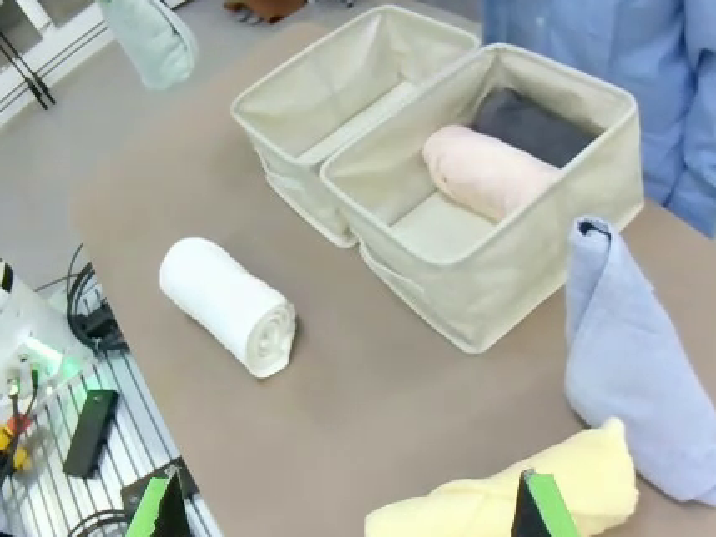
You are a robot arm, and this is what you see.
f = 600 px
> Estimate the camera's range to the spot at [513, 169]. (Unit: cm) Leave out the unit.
60.8
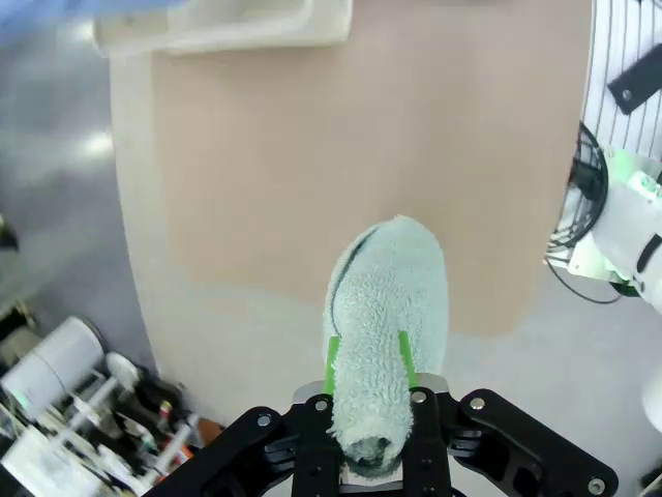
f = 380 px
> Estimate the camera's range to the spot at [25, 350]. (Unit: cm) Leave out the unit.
317.4
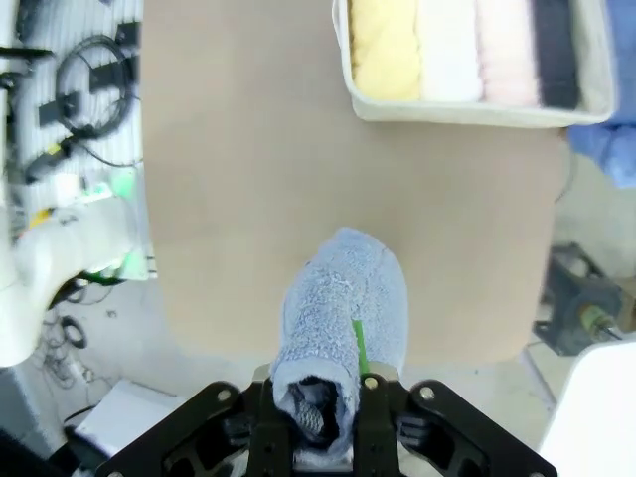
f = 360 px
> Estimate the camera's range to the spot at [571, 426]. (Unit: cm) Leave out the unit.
55.7
